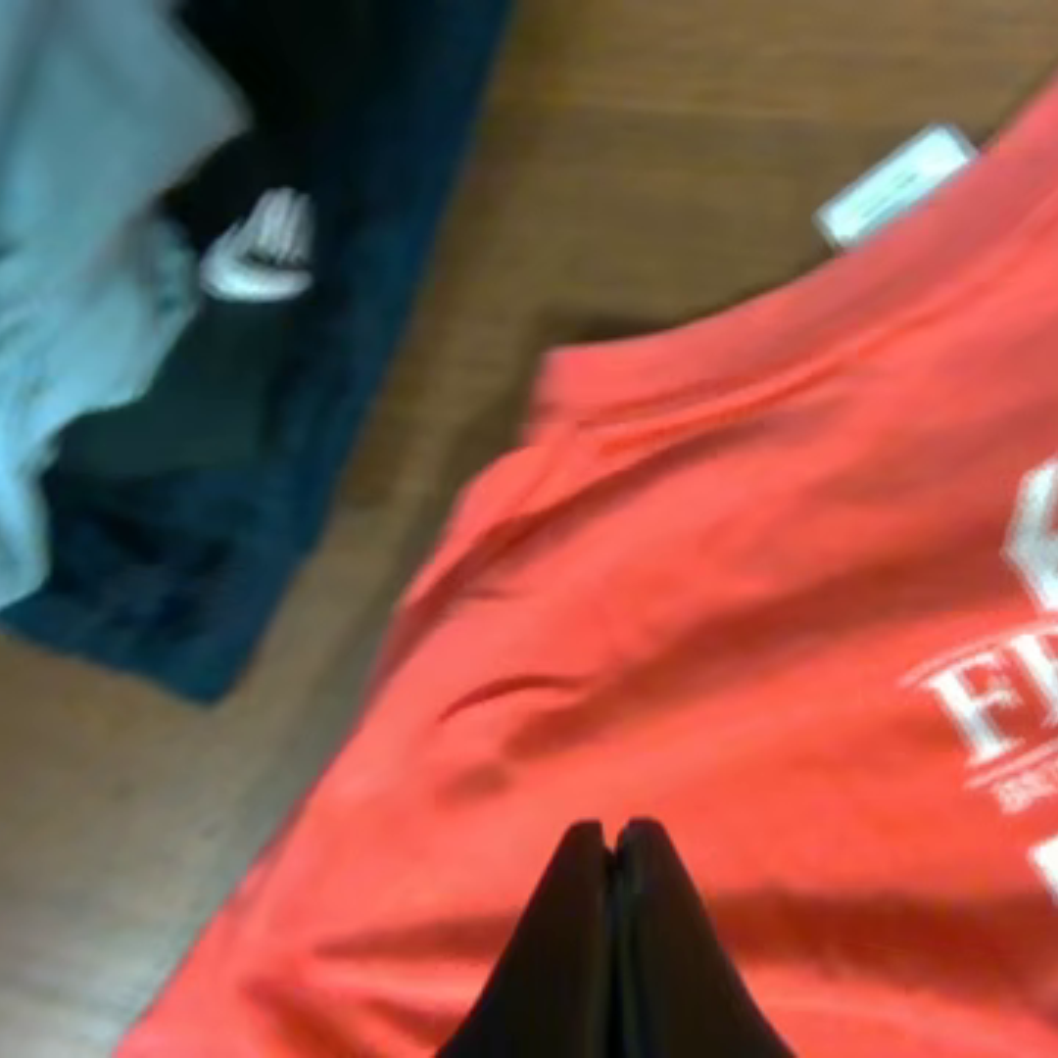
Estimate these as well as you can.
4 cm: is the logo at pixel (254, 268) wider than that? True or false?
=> False.
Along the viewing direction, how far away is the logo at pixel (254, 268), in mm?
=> 208 mm.
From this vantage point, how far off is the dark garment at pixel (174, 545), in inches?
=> 9.4 in.
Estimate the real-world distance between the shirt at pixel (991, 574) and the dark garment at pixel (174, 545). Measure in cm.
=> 19.8 cm.
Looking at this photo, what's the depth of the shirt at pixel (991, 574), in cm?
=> 21.7 cm.
